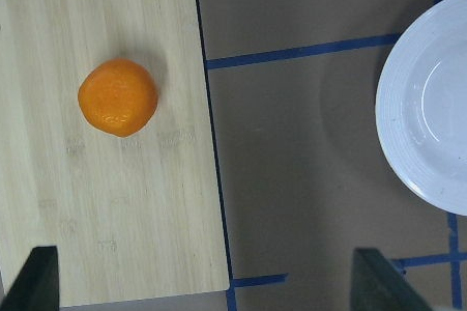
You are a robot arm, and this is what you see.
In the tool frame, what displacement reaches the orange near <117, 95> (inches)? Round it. left by 2in; up by 1in; forward by 11in
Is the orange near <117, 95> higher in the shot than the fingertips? yes
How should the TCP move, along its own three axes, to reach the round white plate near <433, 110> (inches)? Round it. right by 10in; up by 0in; forward by 13in
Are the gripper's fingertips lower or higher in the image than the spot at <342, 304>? higher
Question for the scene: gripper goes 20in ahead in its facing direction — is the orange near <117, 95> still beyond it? no
